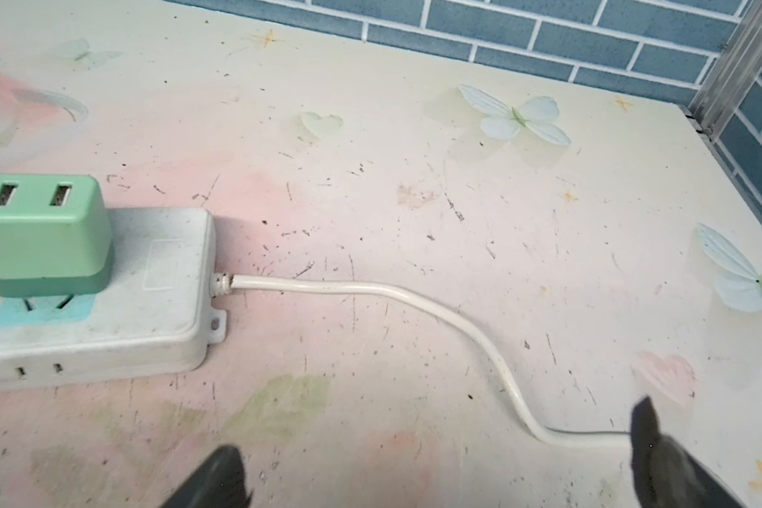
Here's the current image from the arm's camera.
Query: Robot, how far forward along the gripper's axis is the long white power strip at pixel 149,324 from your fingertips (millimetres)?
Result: Ignoring sideways offset, the long white power strip at pixel 149,324 is ahead of the fingertips along the gripper's pointing direction by 106mm.
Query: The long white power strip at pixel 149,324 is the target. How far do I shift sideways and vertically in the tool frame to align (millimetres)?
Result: To center the long white power strip at pixel 149,324 on the tool axis, the gripper moves 124mm left and 61mm down.
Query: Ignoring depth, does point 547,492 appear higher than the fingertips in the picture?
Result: No.
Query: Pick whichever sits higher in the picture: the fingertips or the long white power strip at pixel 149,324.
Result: The long white power strip at pixel 149,324 is higher in the picture.
